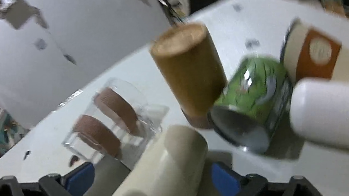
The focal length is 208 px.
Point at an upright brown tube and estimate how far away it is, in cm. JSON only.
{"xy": [186, 70], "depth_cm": 20.4}
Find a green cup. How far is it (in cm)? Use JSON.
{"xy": [253, 101], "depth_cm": 17.3}
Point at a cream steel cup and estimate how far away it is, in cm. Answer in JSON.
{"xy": [167, 170], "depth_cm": 17.7}
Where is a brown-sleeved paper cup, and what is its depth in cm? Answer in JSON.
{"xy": [318, 56], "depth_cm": 17.0}
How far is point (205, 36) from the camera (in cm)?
19.6
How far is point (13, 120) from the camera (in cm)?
110.5
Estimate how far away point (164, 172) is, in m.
0.175
